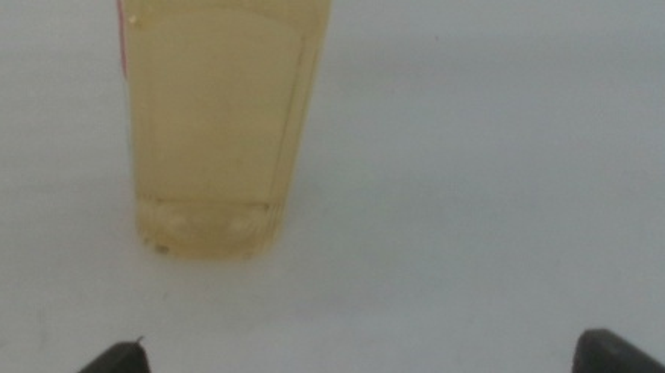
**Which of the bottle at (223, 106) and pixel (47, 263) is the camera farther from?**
Farther: pixel (47, 263)

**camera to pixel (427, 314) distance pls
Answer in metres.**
About 0.283 m.

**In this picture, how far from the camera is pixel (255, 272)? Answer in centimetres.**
Around 28.1 cm.

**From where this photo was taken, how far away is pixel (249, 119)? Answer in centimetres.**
About 21.8 cm from the camera.

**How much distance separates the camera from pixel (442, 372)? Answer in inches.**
Around 10.5 in.

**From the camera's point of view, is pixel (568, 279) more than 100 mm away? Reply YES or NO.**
YES

